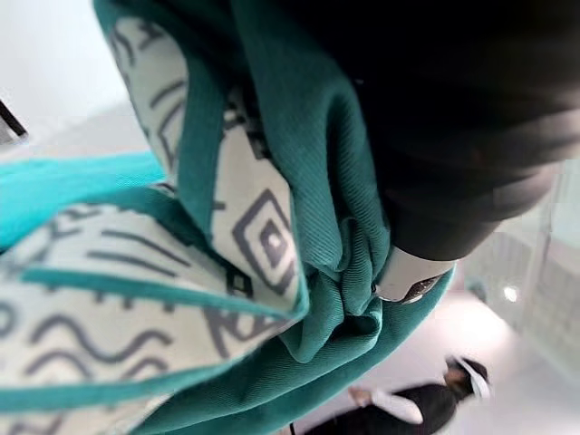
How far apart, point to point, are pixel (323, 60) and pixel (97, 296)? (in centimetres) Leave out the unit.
5.9
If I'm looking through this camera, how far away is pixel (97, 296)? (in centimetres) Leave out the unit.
5.0
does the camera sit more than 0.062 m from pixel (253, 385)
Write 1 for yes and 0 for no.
1
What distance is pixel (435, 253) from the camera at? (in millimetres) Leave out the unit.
71
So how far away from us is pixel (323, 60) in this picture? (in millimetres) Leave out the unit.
49
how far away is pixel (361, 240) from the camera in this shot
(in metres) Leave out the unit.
0.070
